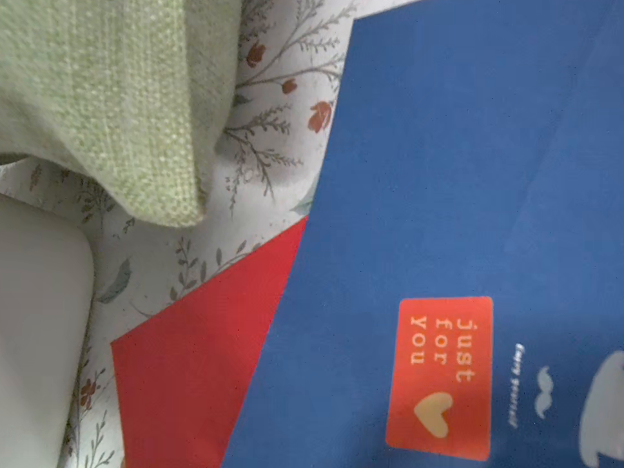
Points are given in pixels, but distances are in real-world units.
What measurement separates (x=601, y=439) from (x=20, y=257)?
22.0 cm

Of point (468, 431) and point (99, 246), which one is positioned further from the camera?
point (99, 246)

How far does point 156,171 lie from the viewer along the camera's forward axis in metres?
0.122

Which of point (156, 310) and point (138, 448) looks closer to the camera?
point (138, 448)

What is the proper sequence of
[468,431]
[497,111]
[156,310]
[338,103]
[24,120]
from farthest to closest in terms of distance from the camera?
[156,310]
[338,103]
[24,120]
[497,111]
[468,431]

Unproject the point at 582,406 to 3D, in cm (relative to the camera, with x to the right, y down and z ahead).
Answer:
(5.9, 3.5, 8.2)

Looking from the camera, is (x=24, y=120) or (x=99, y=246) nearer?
(x=24, y=120)

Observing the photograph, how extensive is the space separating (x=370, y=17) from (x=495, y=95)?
0.063m

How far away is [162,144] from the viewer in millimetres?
123

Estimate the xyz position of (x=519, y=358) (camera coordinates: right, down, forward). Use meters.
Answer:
(0.049, 0.027, 0.093)

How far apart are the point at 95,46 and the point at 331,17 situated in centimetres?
8.5

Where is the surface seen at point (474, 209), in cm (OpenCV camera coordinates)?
(4.4, -0.6, 11.2)

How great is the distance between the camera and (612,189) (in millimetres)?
91

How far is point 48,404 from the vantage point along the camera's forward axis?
0.203m

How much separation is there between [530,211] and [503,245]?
0.033 feet

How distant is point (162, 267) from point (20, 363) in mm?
64

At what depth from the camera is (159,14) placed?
0.132 m

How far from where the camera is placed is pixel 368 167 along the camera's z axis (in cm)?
14.1

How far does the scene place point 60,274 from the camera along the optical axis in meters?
0.216

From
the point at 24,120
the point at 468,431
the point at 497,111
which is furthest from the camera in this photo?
the point at 24,120

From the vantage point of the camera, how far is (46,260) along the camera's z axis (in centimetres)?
21.3

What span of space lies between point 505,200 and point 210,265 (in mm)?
118

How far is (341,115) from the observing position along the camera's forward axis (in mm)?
156
